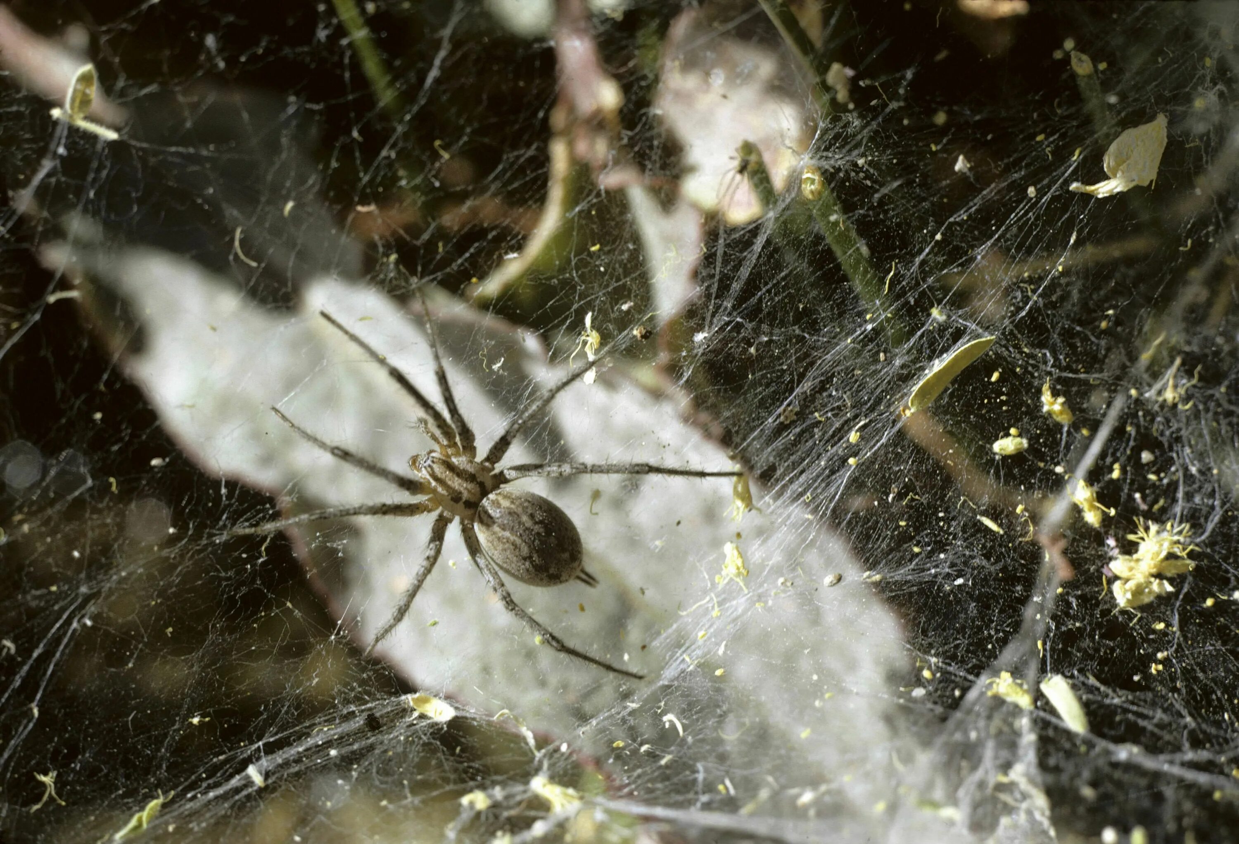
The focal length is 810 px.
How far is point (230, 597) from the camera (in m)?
0.05
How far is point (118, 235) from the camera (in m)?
0.04
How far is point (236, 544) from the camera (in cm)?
4.6
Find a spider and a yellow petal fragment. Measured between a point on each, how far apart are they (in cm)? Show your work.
Spider: pixel (477, 499), depth ≈ 5.1 cm
Yellow petal fragment: pixel (1130, 160), depth ≈ 4.5 cm
Offset across the image ≈ 4.2 cm
Depth offset = 5.1 - 4.5 = 0.6 cm
Distance = √(offset across the image² + depth offset²) = √(4.2² + 0.6²) = 4.2 cm
